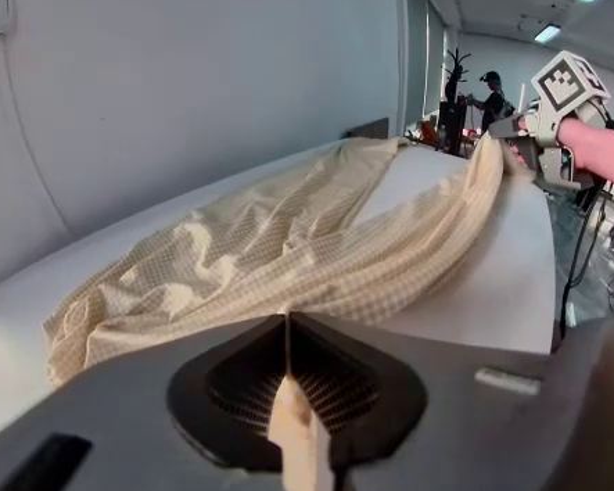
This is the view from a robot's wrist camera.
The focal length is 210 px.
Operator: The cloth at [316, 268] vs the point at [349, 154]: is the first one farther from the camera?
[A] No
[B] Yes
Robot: [A] No
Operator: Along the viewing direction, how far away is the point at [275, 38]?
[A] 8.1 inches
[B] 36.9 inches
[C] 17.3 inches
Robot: [C] 17.3 inches
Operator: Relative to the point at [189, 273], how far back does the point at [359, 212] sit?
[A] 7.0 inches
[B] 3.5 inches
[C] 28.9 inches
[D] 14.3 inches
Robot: [B] 3.5 inches
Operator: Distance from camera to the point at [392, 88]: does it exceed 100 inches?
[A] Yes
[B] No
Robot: [B] No
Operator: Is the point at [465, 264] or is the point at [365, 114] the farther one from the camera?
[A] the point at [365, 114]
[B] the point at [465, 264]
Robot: [A] the point at [365, 114]
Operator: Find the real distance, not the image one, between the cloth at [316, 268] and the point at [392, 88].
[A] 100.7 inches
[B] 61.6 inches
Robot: [B] 61.6 inches
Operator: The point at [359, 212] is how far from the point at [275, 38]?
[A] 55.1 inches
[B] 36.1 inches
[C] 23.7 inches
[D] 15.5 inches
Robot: [C] 23.7 inches
